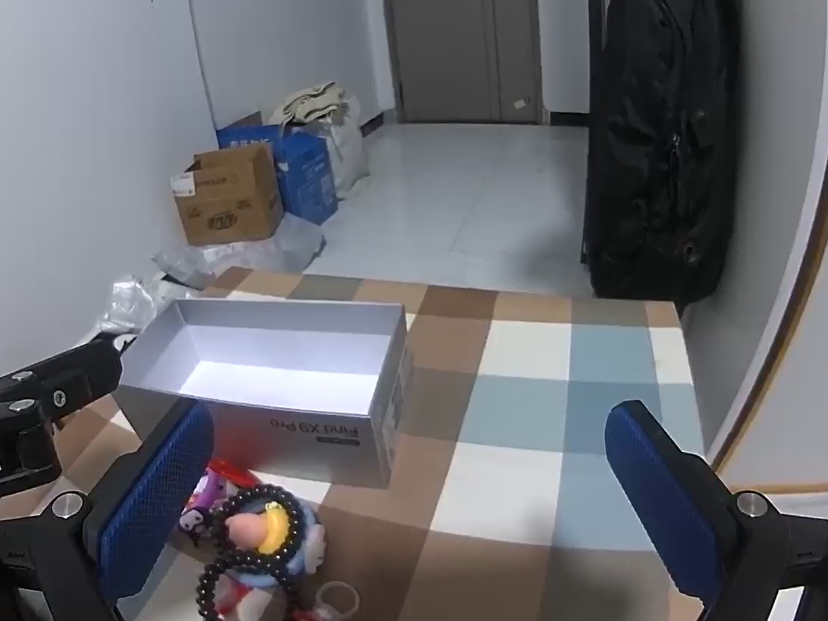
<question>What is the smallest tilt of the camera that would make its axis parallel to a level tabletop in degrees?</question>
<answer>35</answer>
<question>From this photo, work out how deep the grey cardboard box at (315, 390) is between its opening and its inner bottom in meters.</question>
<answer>0.060</answer>
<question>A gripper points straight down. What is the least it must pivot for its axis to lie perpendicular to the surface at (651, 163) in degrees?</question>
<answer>87</answer>
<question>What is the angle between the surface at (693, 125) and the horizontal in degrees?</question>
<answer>86</answer>
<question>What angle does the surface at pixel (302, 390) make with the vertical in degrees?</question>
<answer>87</answer>
